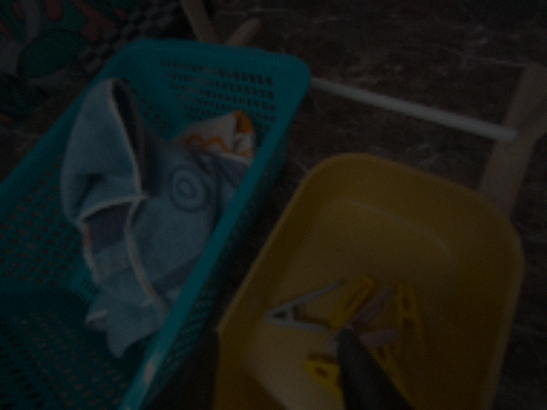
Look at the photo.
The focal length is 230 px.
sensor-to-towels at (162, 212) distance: 8.0 inches
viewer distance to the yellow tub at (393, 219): 9.1 inches
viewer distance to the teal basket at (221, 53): 9.3 inches
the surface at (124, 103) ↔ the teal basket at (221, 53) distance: 4.2 inches
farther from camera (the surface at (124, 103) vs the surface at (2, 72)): the surface at (2, 72)
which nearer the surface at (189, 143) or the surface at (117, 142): the surface at (117, 142)
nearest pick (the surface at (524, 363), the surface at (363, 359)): the surface at (363, 359)
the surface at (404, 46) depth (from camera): 12.7 inches
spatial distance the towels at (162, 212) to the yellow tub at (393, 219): 8.7 inches
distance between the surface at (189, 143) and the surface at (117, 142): 3.4 inches
